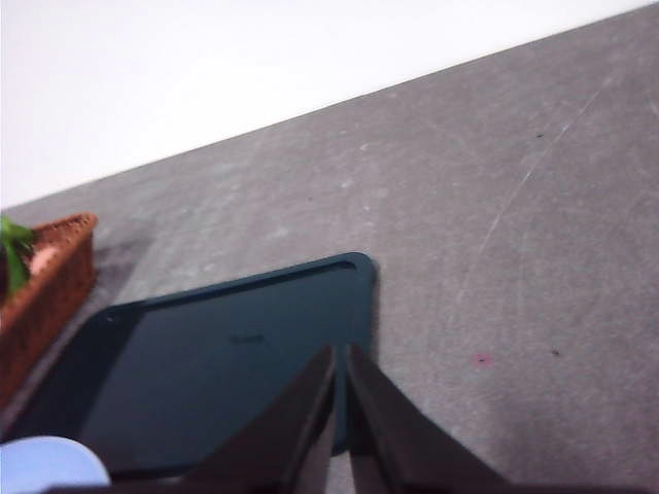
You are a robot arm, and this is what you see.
What distance separates point (411,304) from the camera? I need it in metres. 0.302
I'd like the distance from the camera to point (124,233). I need it in metres. 0.574
For my depth test, please say which of point (467,336) and point (307,74) is the farther object. point (307,74)
Say the depth of point (152,475). I need it in metres. 0.256
Can you tell me whether point (566,23) or point (500,407) is closer to the camera? point (500,407)
Between point (307,74) and point (152,475), how far is it? I need it in metres. 0.568
Tell me the distance between point (500,407) and point (124,233). I need it in metres. 0.498
